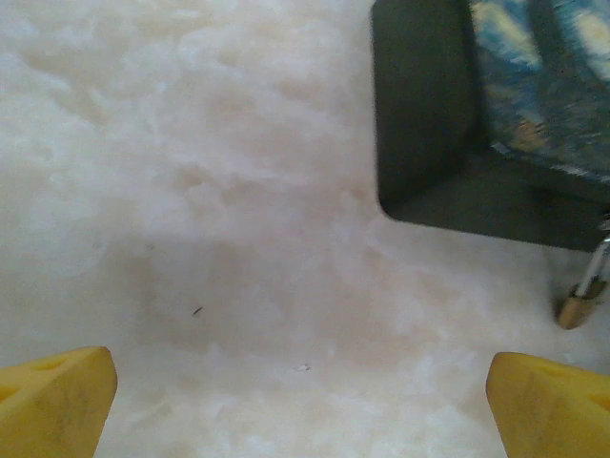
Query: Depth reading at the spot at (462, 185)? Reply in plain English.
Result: Close to 17.3 cm.
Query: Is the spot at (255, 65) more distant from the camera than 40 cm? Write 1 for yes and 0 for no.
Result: 0
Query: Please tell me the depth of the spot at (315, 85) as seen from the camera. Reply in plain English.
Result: 23.7 cm from the camera.
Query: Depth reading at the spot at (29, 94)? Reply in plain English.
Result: Roughly 18.0 cm.
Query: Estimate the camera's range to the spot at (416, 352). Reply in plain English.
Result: Around 20.4 cm.
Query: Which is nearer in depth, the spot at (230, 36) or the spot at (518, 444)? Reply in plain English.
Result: The nearer one is the spot at (518, 444).
